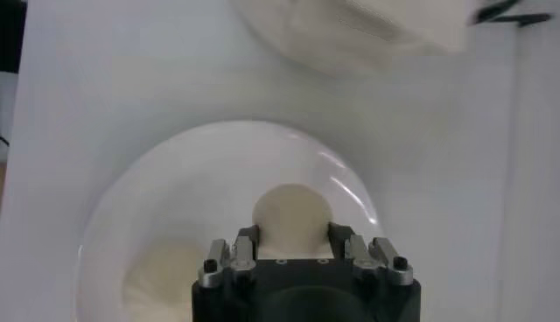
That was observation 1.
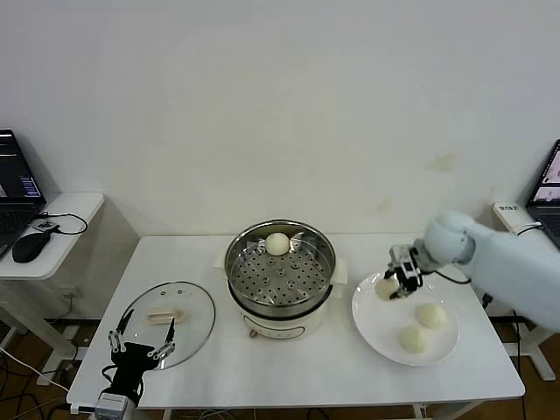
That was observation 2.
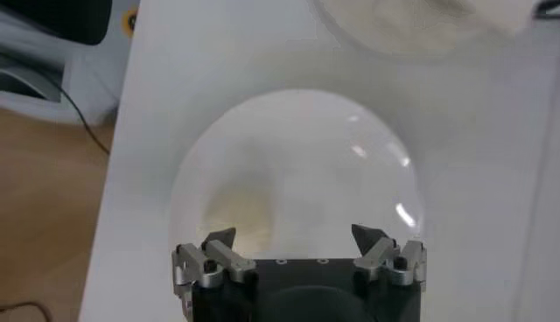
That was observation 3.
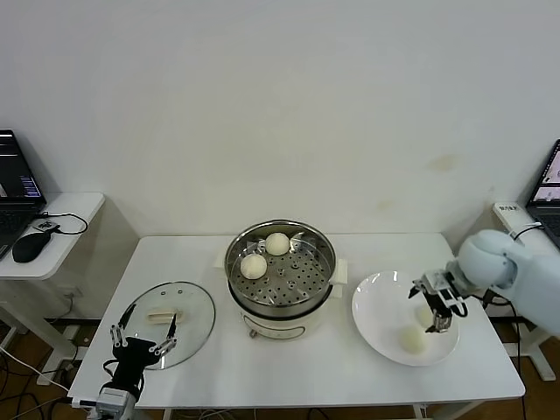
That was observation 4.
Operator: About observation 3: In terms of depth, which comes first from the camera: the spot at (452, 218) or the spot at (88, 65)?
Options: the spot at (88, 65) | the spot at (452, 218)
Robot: the spot at (452, 218)
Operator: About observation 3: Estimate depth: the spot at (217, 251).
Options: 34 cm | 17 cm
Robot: 17 cm
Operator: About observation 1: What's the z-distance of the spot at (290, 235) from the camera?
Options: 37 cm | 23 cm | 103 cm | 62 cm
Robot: 23 cm
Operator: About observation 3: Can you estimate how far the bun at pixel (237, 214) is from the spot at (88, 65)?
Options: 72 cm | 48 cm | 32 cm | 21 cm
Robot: 72 cm
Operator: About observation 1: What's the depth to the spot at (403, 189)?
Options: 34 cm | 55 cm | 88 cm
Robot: 34 cm
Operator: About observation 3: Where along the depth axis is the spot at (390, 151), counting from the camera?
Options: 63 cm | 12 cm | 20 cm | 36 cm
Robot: 36 cm
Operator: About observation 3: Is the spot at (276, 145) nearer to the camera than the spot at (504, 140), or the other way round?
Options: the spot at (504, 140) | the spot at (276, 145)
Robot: the spot at (276, 145)
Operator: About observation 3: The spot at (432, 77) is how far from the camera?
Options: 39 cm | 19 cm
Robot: 39 cm
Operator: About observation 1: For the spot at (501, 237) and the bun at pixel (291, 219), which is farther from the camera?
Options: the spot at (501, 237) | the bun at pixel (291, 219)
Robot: the spot at (501, 237)
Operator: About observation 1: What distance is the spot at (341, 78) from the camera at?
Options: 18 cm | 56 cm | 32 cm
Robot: 32 cm
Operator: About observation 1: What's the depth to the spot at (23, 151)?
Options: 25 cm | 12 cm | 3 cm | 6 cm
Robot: 25 cm
